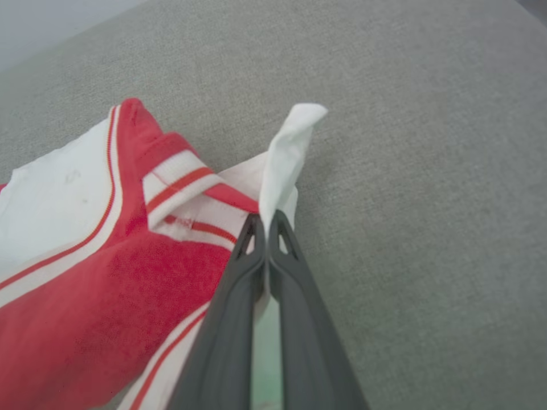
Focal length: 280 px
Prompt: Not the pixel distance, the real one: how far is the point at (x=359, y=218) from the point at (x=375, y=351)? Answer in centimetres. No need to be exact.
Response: 7 cm

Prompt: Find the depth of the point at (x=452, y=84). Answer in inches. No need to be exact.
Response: 7 in

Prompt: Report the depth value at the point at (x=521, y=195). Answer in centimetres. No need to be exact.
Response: 15 cm

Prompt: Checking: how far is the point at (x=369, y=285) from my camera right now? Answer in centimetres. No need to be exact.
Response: 15 cm

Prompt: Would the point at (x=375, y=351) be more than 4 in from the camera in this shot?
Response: yes

